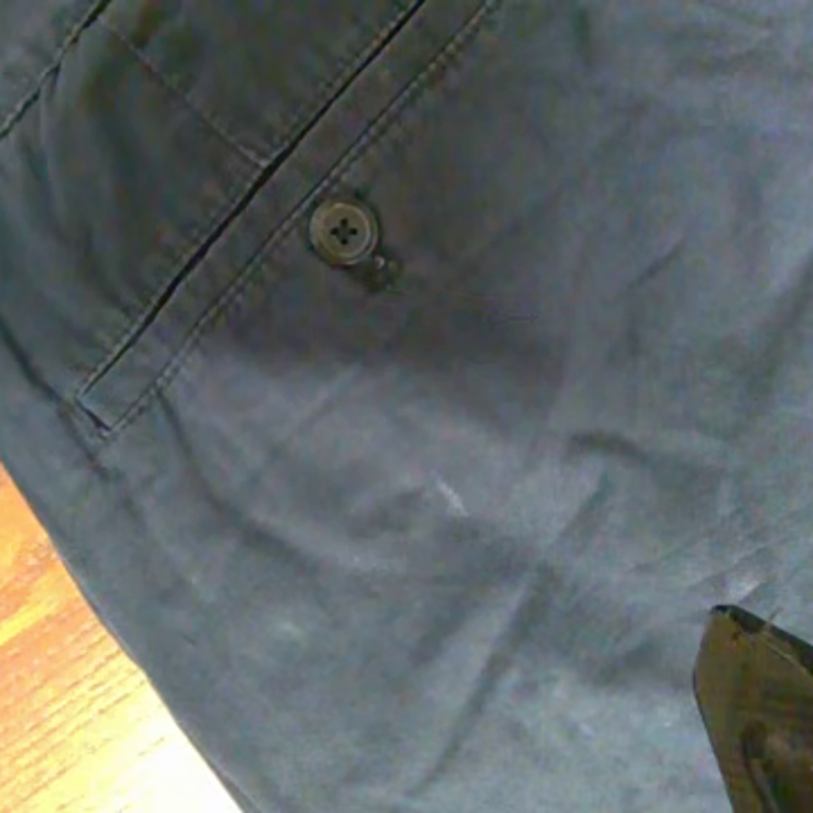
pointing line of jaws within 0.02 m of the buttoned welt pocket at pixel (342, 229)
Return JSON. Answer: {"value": false}
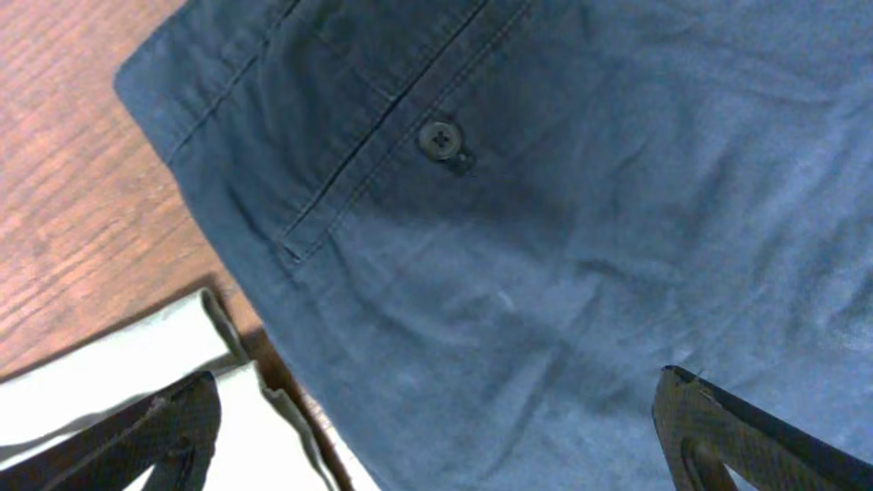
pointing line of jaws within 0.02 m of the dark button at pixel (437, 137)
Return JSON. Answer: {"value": false}
